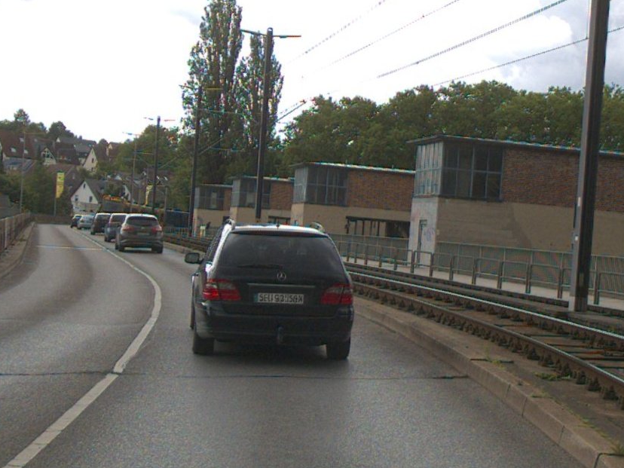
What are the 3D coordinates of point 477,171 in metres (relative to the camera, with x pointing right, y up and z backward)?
(7.67, 2.76, -56.40)

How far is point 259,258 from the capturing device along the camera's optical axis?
12.5 meters

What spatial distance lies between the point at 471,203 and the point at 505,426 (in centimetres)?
4342

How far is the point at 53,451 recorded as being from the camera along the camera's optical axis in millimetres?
7908

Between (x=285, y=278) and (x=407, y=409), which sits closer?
(x=407, y=409)

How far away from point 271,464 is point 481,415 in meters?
2.71

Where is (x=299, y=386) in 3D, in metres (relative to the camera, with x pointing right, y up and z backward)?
(-0.12, -1.34, -11.29)

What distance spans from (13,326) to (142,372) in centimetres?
426

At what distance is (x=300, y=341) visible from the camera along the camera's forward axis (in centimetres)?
1268

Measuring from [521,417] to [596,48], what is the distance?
41.3 feet

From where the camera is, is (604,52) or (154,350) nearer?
(154,350)

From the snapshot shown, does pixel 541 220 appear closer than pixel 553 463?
No

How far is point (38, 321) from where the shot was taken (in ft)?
53.1

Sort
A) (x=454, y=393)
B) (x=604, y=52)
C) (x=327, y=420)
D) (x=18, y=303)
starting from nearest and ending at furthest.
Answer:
(x=327, y=420)
(x=454, y=393)
(x=18, y=303)
(x=604, y=52)

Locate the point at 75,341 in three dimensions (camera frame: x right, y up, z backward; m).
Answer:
(-2.76, -1.19, -14.25)

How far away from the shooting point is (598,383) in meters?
12.1

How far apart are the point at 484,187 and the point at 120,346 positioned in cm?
4029

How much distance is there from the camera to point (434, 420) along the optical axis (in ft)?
31.7

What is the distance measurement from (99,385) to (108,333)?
4222 millimetres

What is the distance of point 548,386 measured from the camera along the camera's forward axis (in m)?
10.4

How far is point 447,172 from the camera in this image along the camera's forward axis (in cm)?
5613

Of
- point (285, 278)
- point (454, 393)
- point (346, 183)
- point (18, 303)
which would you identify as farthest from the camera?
point (346, 183)

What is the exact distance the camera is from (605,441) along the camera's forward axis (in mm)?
8138
